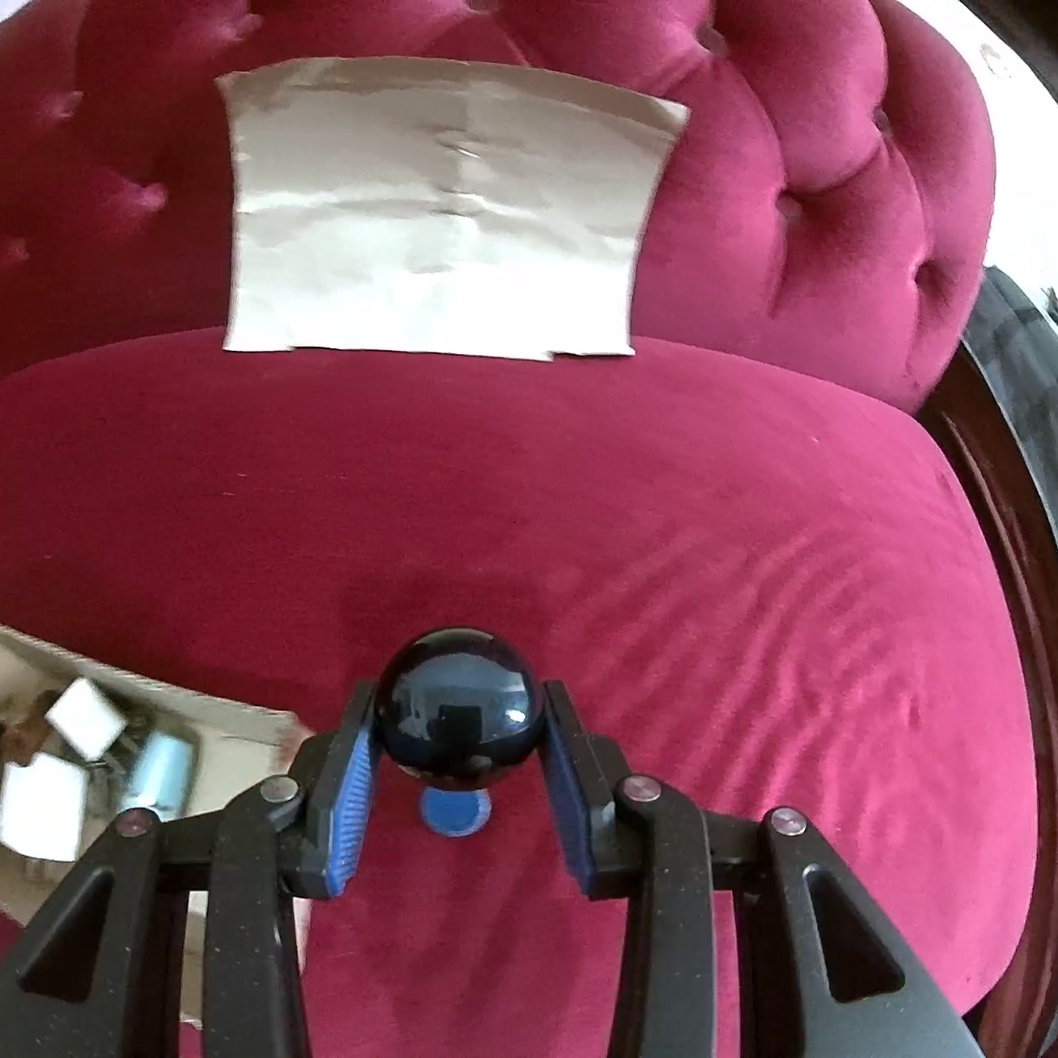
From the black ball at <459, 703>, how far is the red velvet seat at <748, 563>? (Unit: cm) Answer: Best guess: 22.8 centimeters.
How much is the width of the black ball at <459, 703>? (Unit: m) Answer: My estimate is 0.035 meters.
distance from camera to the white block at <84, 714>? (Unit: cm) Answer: I'd say 16.7 centimeters.
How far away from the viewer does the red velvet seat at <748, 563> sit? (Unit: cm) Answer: I'd estimate 25.3 centimeters.
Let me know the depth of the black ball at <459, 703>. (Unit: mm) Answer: Roughly 96 millimeters.
